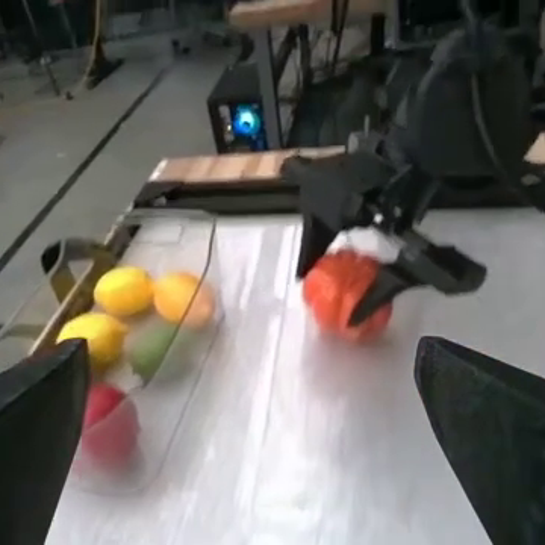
1. How far must I push the gripper forward so the fingertips line up with the yellow lemon at pixel <123, 288>? A rough figure will do.
Still 15 inches.
2. What is the lateral distance, with direction, from the gripper tips to the yellow lemon at pixel <123, 288>? A rough figure will do.
I'd say 4 inches left.
3. Which way is the round red tomato at pixel <342, 274> from the fingertips, left or right, and how far? A rough figure will do.
It's 4 inches right.
4. Tool tip moves 20 inches along its heading. Still short of the round red tomato at pixel <342, 274> afterwards?
nope
